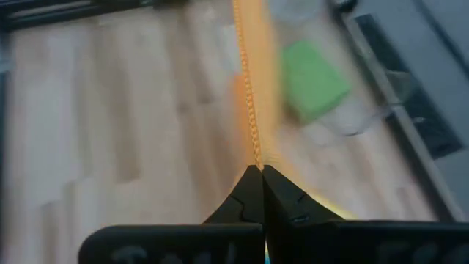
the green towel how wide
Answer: The green towel measures 0.165 metres across.
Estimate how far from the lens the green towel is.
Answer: The green towel sits 0.481 metres from the camera.
